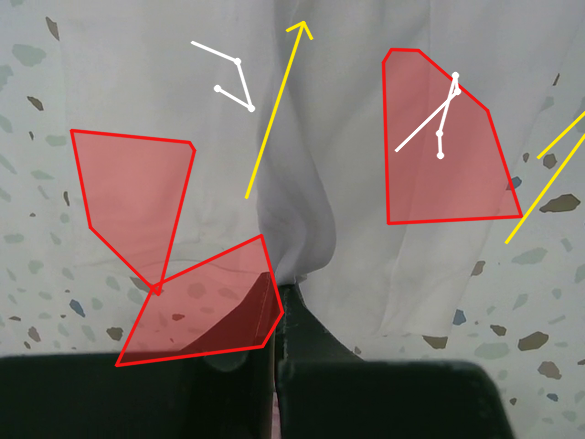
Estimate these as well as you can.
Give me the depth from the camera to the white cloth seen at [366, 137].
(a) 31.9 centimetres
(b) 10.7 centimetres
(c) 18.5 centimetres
(c) 18.5 centimetres
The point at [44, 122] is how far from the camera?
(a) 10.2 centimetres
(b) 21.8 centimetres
(b) 21.8 centimetres
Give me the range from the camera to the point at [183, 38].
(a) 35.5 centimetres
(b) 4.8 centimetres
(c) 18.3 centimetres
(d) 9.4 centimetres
(c) 18.3 centimetres
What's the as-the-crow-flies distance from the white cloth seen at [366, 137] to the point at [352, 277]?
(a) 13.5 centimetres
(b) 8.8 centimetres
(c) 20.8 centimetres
(b) 8.8 centimetres
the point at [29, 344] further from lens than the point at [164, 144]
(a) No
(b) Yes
(b) Yes
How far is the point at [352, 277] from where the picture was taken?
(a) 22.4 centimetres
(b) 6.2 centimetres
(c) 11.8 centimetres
(a) 22.4 centimetres
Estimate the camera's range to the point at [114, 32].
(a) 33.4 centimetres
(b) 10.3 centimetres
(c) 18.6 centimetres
(c) 18.6 centimetres
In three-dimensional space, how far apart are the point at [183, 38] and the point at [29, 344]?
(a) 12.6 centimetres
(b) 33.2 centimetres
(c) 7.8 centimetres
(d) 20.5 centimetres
(b) 33.2 centimetres
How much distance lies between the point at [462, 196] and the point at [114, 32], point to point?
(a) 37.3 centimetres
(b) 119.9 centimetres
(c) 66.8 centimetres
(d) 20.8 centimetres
(d) 20.8 centimetres
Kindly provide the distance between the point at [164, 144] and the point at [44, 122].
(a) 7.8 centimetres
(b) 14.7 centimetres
(a) 7.8 centimetres
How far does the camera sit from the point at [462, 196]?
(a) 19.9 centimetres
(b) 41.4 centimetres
(a) 19.9 centimetres
